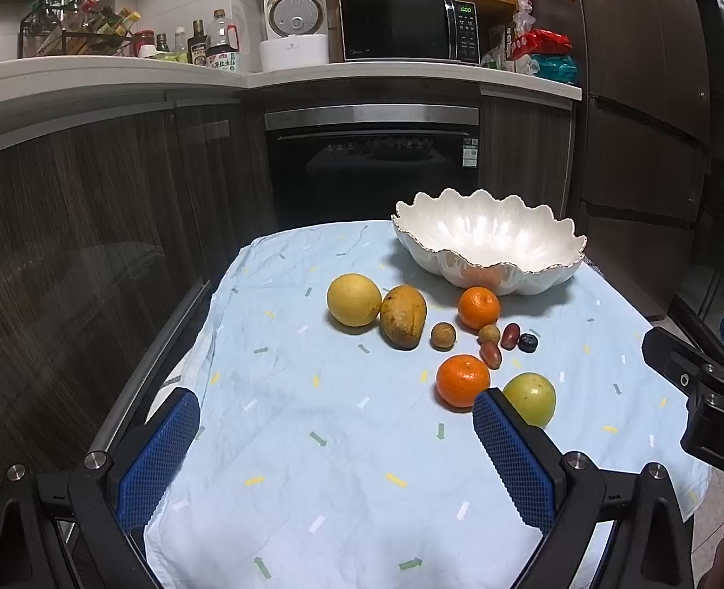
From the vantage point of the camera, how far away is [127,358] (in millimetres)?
333

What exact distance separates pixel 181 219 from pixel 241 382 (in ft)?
1.122

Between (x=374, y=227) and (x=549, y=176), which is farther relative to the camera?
(x=549, y=176)

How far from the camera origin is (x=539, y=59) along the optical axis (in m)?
0.687

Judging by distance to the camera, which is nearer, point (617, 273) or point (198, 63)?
point (198, 63)

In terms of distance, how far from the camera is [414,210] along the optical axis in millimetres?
509

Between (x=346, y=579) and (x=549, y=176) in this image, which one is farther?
(x=549, y=176)

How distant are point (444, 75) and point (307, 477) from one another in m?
0.884

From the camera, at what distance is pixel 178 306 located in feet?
1.557

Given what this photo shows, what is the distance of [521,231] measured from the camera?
0.509 meters

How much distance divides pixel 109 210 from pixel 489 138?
2.962 ft

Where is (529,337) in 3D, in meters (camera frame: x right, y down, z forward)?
(0.174, 0.044, 0.311)

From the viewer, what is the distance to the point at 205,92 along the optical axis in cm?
51.3

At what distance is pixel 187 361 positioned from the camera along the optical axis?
0.298 meters

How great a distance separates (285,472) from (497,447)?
0.171m

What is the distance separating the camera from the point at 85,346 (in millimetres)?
257

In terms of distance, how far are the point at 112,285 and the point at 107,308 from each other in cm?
2.9

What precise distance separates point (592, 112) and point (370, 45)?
69.8 centimetres

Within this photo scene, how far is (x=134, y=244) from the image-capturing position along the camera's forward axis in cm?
35.2

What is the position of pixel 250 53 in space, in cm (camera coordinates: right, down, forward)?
(-41.8, -95.5, 100.0)

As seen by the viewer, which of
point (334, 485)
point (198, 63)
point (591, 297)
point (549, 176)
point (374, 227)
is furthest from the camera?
point (549, 176)

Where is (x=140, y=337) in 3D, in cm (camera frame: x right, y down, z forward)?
(-29.2, 5.8, 36.7)

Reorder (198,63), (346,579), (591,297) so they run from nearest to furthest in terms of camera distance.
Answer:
(346,579)
(591,297)
(198,63)
